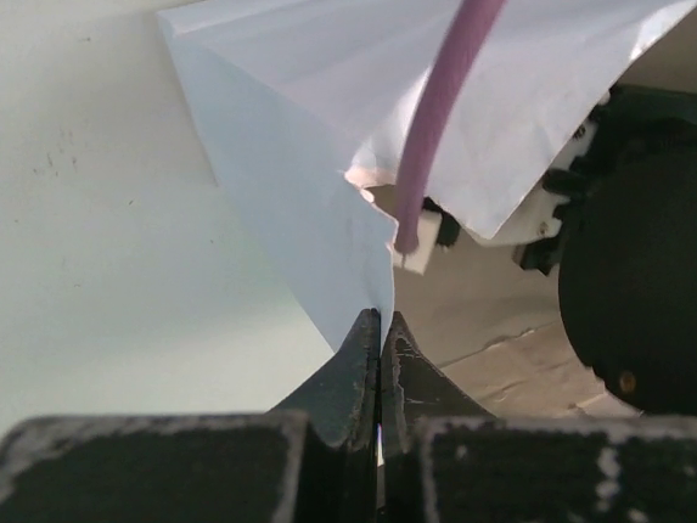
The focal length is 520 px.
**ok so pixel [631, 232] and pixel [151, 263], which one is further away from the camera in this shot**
Looks like pixel [151, 263].

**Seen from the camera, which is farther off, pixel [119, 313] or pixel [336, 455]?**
It's pixel [119, 313].

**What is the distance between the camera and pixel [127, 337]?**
It's about 32.8 cm away.

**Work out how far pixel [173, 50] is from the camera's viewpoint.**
Close to 35.8 cm.

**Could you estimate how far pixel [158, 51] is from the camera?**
Estimated at 36.9 cm.

